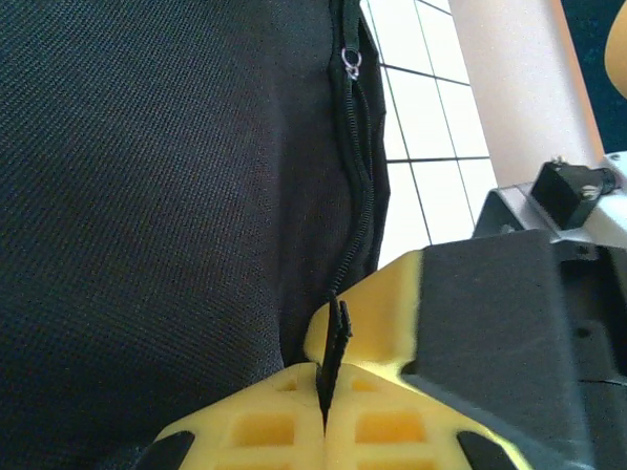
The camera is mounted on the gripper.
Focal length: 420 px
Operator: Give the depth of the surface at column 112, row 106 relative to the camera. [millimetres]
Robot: 102 millimetres.
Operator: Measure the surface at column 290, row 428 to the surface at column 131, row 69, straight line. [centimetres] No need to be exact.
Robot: 10 centimetres.
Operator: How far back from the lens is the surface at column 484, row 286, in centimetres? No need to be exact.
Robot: 10 centimetres.
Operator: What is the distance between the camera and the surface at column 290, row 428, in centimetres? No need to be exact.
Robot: 7 centimetres.
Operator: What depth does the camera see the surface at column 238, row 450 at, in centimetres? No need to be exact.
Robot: 6 centimetres.
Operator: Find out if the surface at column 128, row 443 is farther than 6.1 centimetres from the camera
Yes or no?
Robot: Yes.
